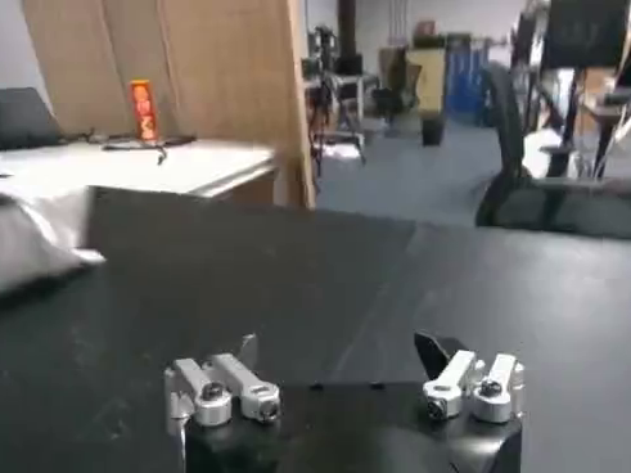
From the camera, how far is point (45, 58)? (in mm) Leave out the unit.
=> 2031
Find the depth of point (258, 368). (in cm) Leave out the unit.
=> 35.8
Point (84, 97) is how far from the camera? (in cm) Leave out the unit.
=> 200.9
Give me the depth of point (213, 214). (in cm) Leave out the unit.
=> 75.0
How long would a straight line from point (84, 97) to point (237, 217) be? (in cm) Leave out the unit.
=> 173.4
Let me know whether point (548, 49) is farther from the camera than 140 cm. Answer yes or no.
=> Yes.
